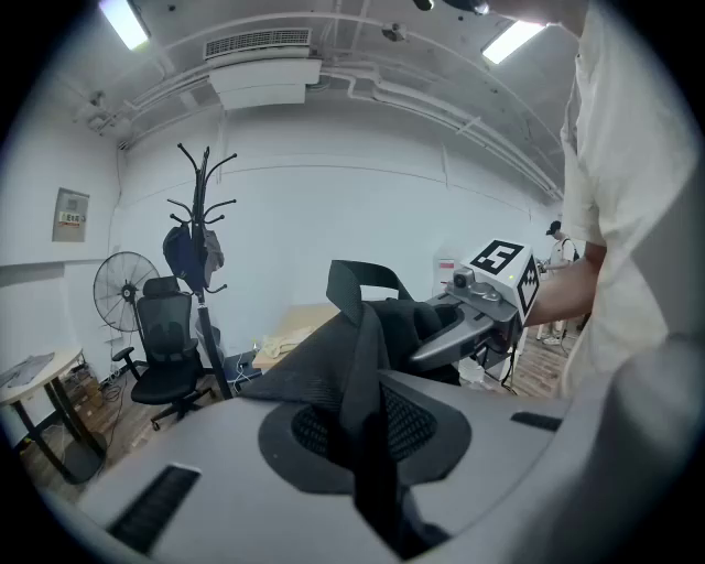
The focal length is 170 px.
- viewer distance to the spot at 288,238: 150 cm
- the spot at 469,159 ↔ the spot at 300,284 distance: 292 cm
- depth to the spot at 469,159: 182 cm
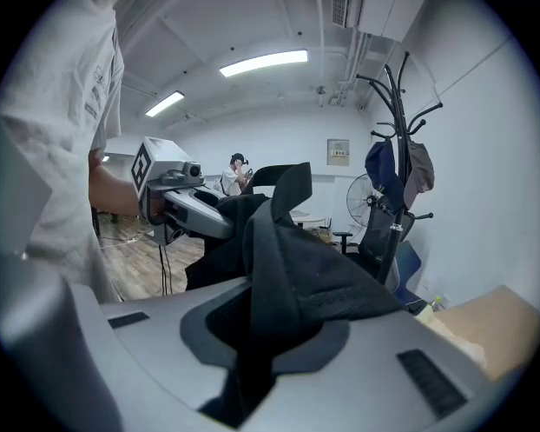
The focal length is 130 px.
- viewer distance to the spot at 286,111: 245 cm
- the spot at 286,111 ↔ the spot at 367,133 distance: 182 cm
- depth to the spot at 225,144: 297 cm
